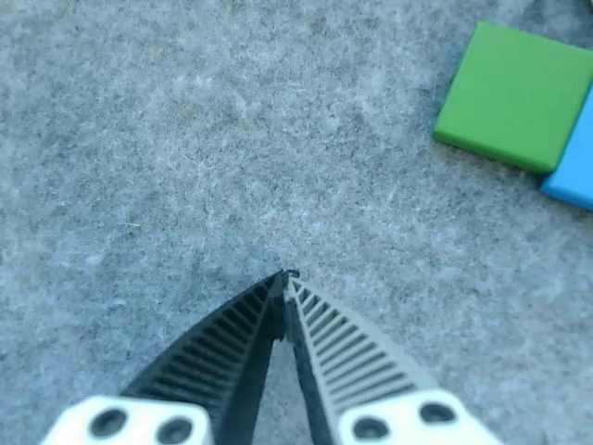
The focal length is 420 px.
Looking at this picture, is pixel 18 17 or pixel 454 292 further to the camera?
pixel 18 17

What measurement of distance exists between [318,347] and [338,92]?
8.3 cm

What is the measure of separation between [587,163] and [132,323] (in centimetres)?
14.5

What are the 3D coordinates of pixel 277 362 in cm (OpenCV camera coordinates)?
(-0.6, 4.3, 13.2)

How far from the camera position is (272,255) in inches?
5.30

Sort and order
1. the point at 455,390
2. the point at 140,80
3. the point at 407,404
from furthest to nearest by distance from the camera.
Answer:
the point at 140,80, the point at 455,390, the point at 407,404

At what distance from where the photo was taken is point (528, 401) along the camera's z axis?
4.75 inches

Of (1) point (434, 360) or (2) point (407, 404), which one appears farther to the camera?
(1) point (434, 360)

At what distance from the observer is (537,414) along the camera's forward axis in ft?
0.39

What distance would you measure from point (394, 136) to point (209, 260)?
0.07 meters

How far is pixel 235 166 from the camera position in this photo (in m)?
0.14

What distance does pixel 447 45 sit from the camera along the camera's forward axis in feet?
0.43

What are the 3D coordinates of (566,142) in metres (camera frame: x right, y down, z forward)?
(0.075, -0.023, 0.116)

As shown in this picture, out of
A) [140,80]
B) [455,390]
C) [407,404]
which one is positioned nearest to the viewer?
[407,404]

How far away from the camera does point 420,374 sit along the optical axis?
81 millimetres

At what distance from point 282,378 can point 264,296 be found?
31 mm

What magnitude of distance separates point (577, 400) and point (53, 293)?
0.549ft

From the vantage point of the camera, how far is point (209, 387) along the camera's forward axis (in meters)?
0.09

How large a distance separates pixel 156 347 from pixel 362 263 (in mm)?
73

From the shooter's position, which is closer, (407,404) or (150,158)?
(407,404)

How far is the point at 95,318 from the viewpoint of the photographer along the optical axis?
0.463 ft

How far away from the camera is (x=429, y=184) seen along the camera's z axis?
0.13m

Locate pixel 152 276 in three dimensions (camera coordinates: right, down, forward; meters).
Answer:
(-0.048, 0.017, 0.140)
